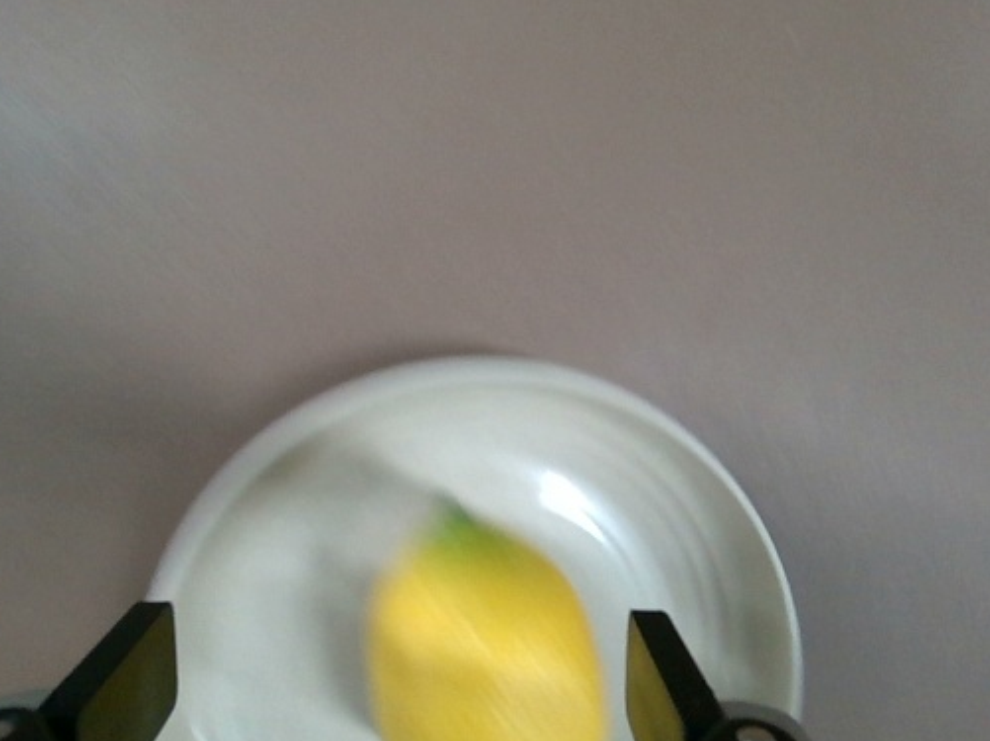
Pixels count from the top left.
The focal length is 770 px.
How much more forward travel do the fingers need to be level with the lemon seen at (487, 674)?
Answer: In the gripper's forward direction, the gap from the tips to the lemon seen at (487, 674) measures 1.1 centimeters.
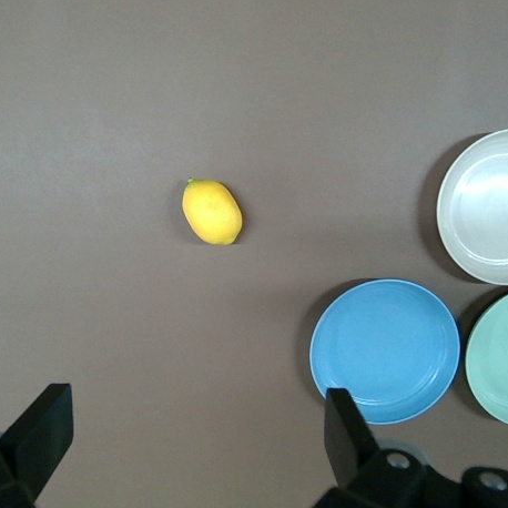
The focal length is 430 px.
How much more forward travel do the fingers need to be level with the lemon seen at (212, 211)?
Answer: In the gripper's forward direction, the gap from the tips to the lemon seen at (212, 211) measures 34.6 centimeters.
